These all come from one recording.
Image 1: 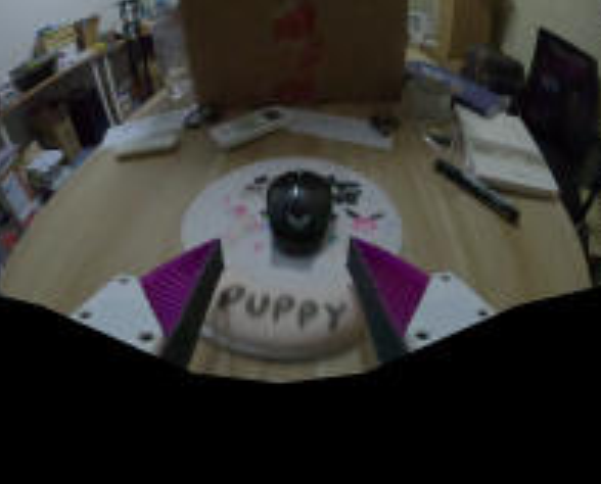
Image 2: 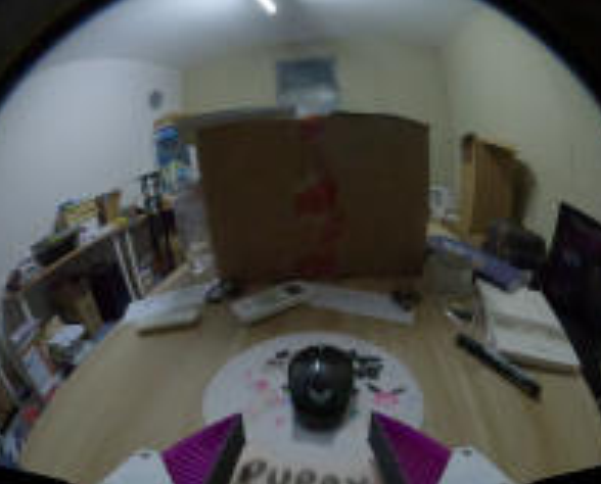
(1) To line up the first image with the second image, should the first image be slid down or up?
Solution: down
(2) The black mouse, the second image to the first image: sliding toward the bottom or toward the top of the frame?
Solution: toward the top
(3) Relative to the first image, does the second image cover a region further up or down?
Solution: up
